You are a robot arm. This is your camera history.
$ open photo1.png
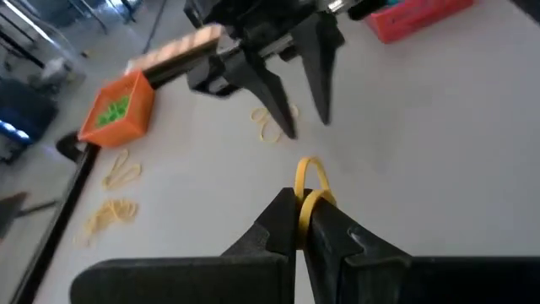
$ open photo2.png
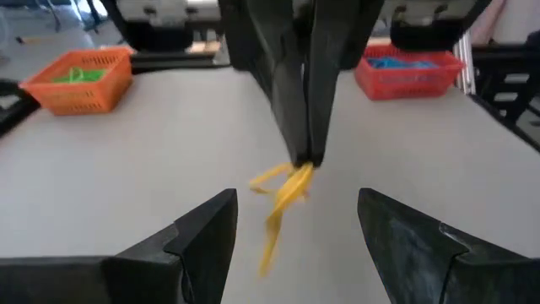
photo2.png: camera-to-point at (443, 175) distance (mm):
313
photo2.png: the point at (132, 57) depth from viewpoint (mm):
554
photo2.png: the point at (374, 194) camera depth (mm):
97
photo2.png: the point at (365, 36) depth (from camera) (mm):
124
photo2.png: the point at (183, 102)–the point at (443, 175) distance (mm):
385
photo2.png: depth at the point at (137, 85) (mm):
504
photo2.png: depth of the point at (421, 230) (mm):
70
